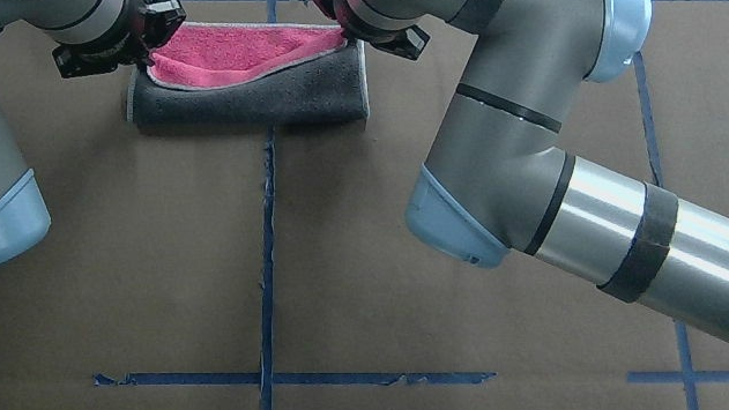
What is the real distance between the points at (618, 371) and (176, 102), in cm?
49.8
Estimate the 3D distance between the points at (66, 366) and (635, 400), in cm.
53.3
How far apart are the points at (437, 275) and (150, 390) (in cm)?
29.3
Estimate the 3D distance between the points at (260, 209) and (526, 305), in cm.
27.6
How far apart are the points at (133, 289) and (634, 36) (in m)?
0.512
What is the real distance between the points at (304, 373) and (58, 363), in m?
0.232
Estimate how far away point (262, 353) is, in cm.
76.4
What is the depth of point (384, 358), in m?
0.763
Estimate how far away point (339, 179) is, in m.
0.823
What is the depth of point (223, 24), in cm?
88.5
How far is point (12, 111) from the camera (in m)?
0.853
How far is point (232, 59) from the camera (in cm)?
86.0
